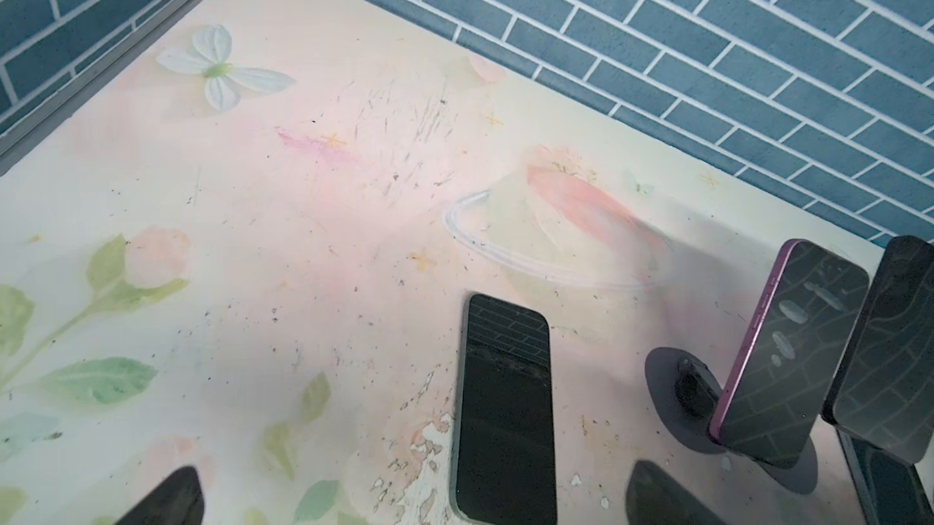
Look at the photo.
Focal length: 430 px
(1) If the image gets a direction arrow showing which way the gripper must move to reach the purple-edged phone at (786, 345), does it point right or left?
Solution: Right.
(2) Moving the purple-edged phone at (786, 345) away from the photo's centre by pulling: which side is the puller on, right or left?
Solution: Right.
